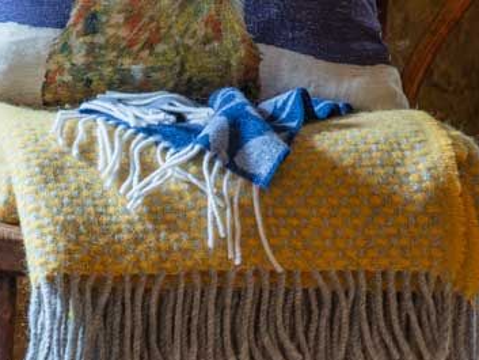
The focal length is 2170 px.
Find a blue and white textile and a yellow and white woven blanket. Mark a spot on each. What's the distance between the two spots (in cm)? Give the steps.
Blue and white textile: pixel (190, 140), depth ≈ 200.5 cm
Yellow and white woven blanket: pixel (248, 319), depth ≈ 197.6 cm
Gap across the image ≈ 17.4 cm
Depth gap = 200.5 - 197.6 = 2.9 cm
Straight-line distance = √(gap across the image² + depth gap²) = √(17.4² + 2.9²) = 17.6 cm
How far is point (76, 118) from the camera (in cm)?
203.3
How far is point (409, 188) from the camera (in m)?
2.00
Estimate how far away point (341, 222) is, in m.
1.99
